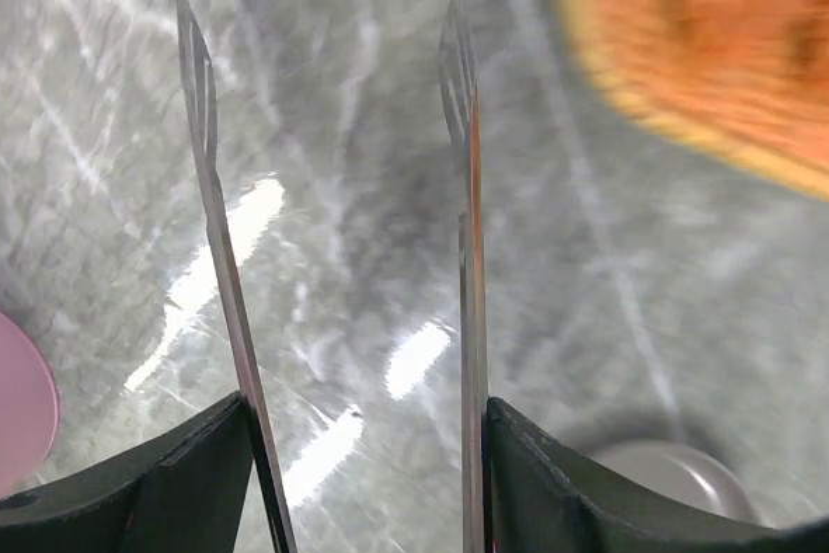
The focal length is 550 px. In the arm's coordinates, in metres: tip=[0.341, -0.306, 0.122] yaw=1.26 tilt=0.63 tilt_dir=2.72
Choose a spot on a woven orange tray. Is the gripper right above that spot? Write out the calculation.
Woven orange tray: at (735, 77)
Spot straight below the gripper: (360, 320)
Gap right in the picture ≈ 0.146 m
Gap up in the picture ≈ 0.101 m
Picture right, in the arm's axes = (cos(yaw), sin(yaw)) = (cos(1.26), sin(1.26)) = (0.306, 0.952)
Picture up, in the arm's axes = (-sin(yaw), cos(yaw)) = (-0.952, 0.306)
Move = gap right × picture right + gap up × picture up = 0.146 × (0.306, 0.952) + 0.101 × (-0.952, 0.306) = (-0.051, 0.170) m
Target = tip + move = (0.341, -0.306) + (-0.051, 0.170) = (0.290, -0.136) m
Distance to move = √((-0.051)² + 0.170²) = 0.177 m
Lined up (within 0.02 m)? 0.177 ≥ 0.02, so no
